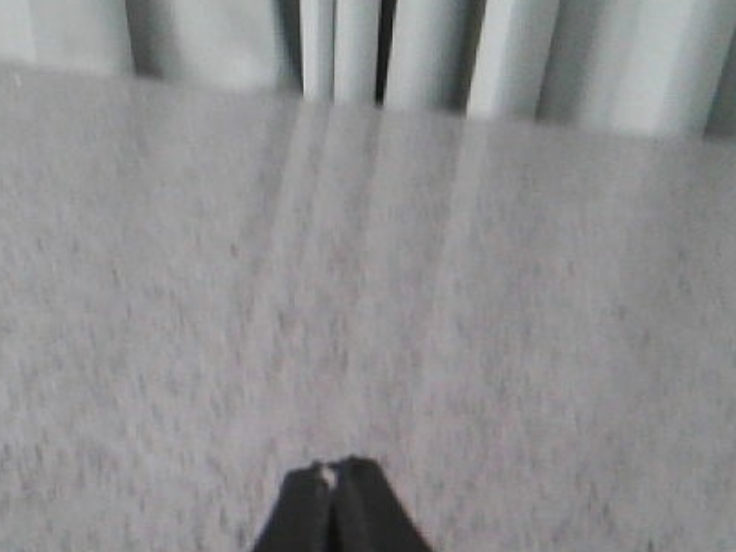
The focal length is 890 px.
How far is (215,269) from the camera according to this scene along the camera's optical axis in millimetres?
342

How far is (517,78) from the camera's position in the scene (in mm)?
612

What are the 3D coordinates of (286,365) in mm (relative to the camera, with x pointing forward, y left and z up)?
(286, 26, -29)

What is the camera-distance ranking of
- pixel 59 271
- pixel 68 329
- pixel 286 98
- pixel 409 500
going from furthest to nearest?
pixel 286 98 > pixel 59 271 > pixel 68 329 > pixel 409 500

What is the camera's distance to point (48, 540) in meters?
0.206

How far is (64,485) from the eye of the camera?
223mm

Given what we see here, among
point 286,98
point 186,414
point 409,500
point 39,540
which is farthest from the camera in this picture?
point 286,98

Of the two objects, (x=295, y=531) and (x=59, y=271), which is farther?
(x=59, y=271)

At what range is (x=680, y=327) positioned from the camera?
34.4cm

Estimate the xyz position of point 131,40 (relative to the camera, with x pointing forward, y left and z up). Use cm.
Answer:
(61.1, 16.2, 16.2)

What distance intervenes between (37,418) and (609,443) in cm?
16.7

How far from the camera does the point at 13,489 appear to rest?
0.717ft

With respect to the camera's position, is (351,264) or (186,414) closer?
(186,414)

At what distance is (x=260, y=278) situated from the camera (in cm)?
34.0

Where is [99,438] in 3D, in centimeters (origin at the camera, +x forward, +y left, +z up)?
(24.0, 7.3, -4.4)

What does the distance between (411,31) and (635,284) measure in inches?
11.59

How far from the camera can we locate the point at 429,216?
42.1 cm

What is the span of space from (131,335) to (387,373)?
8.5 centimetres

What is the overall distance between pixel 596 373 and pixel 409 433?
3.18 inches

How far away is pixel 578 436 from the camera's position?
271 mm

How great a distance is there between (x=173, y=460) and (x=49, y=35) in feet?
1.418

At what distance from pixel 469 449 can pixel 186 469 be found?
0.268ft
